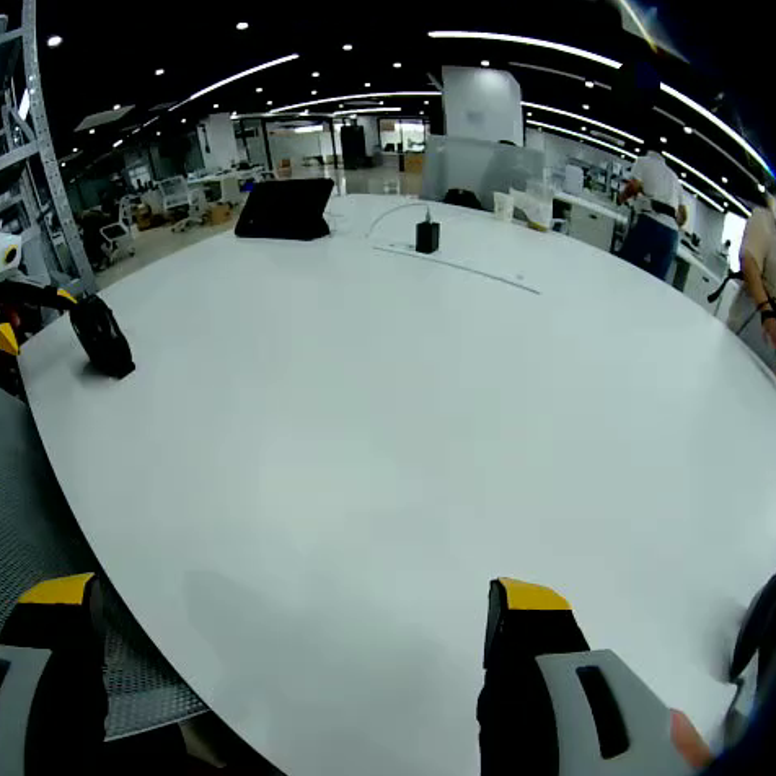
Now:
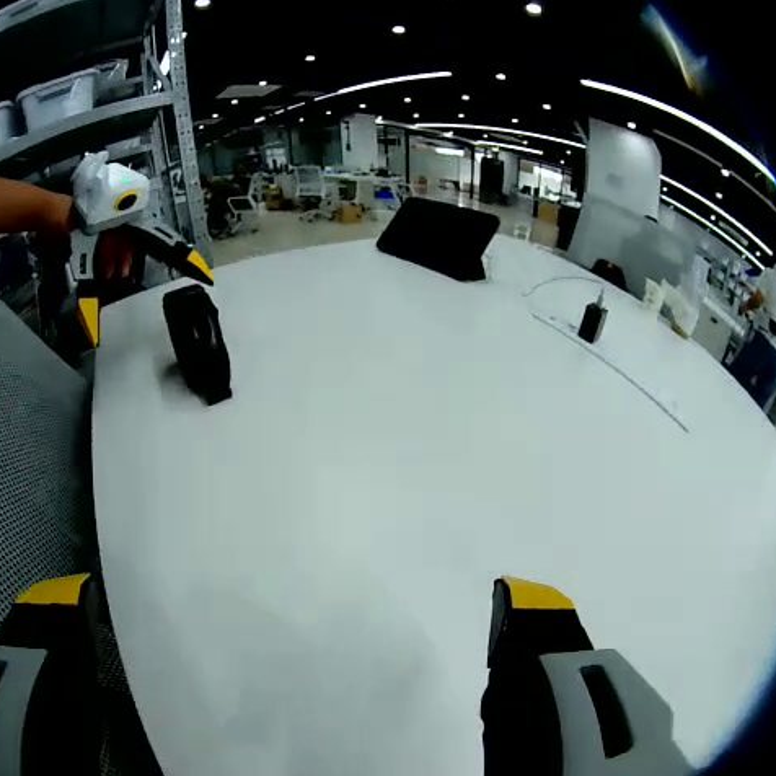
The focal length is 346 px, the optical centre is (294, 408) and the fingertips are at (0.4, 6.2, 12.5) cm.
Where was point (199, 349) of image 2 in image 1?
[104, 341]
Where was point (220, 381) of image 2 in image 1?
[125, 359]
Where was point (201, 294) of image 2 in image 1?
[97, 300]
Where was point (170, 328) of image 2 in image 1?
[78, 333]
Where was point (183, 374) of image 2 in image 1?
[94, 365]
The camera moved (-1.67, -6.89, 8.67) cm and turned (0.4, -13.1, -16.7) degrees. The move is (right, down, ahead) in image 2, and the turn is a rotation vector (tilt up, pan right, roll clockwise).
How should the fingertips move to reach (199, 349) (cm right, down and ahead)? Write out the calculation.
Match in image 1: (104, 341)
Lens distortion: too large to triangulate
Estimated depth ~ 29.1 cm
Right of the camera ~ -8.3 cm
Down from the camera ~ -5.2 cm
Offset = (right, down, depth) - fingertips = (-8.3, -5.2, 29.1) - (0.4, 6.2, 12.5) = (-8.7, -11.4, 16.6) cm
Between the fingers? no
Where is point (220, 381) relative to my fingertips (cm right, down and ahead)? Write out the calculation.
Match in image 1: (125, 359)
Lens distortion: too large to triangulate
Estimated depth ~ 29.8 cm
Right of the camera = (x - centre x) * depth / focal length = (220 - 294) * 29.8 / 346 = -6.4 cm
Down from the camera = (y - centre y) * depth / focal length = (381 - 408) * 29.8 / 346 = -2.3 cm
Offset = (right, down, depth) - fingertips = (-6.4, -2.3, 29.8) - (0.4, 6.2, 12.5) = (-6.8, -8.5, 17.3) cm
Between the fingers? no
